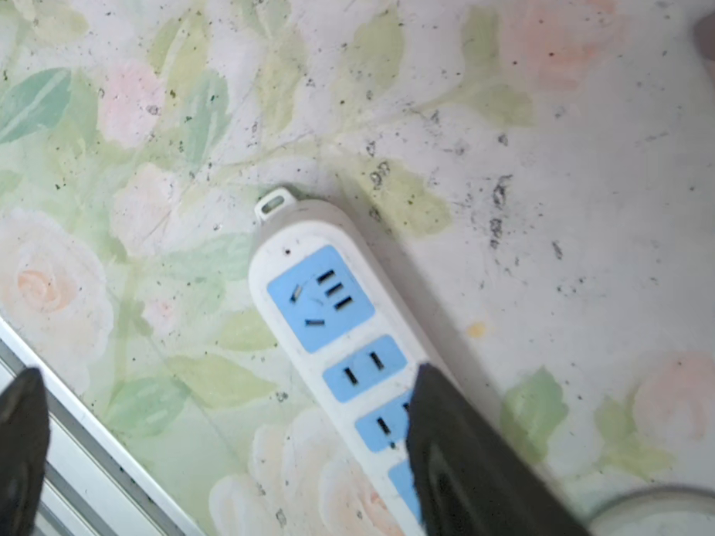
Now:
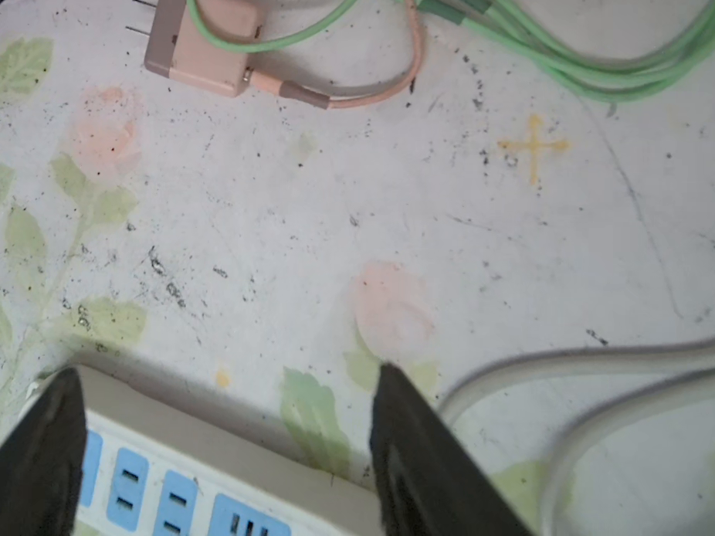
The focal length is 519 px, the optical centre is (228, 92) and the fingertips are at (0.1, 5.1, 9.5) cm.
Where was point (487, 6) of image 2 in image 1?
out of view
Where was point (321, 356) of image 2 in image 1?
[585, 382]
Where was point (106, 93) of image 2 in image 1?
out of view
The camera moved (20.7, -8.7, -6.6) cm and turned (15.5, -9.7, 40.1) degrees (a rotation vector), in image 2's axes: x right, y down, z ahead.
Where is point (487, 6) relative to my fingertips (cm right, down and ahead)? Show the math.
In image 1: out of view, so can't triangulate
Depth ≈ 21.3 cm
Right of the camera ≈ 10.6 cm
Down from the camera ≈ -3.3 cm
From the fingertips = (right, down, depth) − fingertips = (10.6, -3.3, 21.3) − (0.1, 5.1, 9.5) = (10.5, -8.4, 11.8) cm
Between the fingers? no
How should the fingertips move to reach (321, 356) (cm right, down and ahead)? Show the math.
In image 1: (585, 382)
Lens distortion: small
With the camera's turn undone = (585, 382) rotated by (-15.5, 9.7, -40.1) degrees = (1001, 195)
Parallax in x = 1001 − 321 = 680 px
Pixels from centre = 1001 − 228 = 773 px
Depth = (focal length × move right − pixels from centre × move ahead) ÷ parallax = (519 × 20.7 − 773 × (-6.6)) ÷ 680 = (10743.3 − (-5101.8)) ÷ 680 = 15845.1 ÷ 680 = 23.3 cm
Right of the camera ≈ 4.2 cm
Down from the camera ≈ 11.0 cm
From the fingertips = (right, down, depth) − fingertips = (4.2, 11.0, 23.3) − (0.1, 5.1, 9.5) = (4.1, 5.9, 13.8) cm
Between the fingers? no
